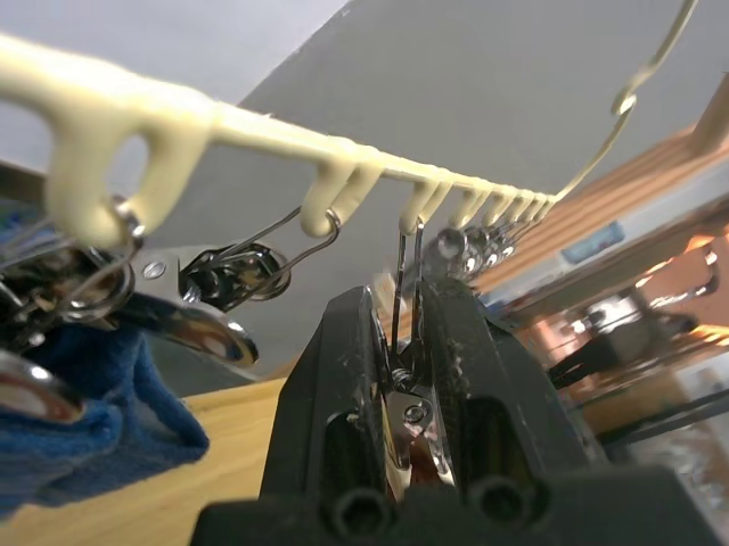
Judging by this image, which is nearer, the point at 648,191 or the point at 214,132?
the point at 214,132

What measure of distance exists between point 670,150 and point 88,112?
48.1 centimetres

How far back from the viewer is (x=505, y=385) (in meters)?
0.064

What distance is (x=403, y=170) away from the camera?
0.091 meters

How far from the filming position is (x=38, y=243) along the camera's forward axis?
0.275 feet

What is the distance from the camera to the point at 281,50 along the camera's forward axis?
2.405 feet

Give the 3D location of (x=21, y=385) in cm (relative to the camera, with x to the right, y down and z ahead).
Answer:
(-7.0, 2.3, 9.1)

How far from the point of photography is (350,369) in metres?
0.072

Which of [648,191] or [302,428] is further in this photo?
[648,191]

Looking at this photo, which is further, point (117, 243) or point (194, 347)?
point (194, 347)

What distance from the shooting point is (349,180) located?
3.15 inches

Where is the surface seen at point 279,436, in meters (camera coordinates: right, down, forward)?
(-0.013, 0.024, 0.066)

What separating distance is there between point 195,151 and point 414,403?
0.217ft

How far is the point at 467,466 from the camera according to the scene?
0.066 m

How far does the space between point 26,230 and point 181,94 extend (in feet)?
0.175

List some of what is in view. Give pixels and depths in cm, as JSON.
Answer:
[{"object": "clip", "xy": [401, 374], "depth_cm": 9.6}]

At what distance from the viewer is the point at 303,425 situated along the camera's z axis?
0.066 meters

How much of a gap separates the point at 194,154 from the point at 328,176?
0.023 m
